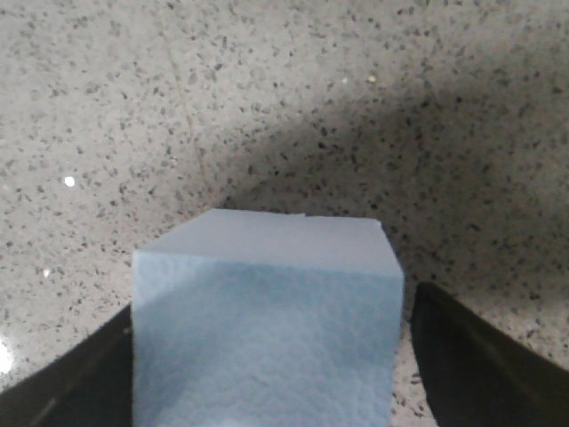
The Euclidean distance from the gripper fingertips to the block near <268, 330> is 2.1 cm.
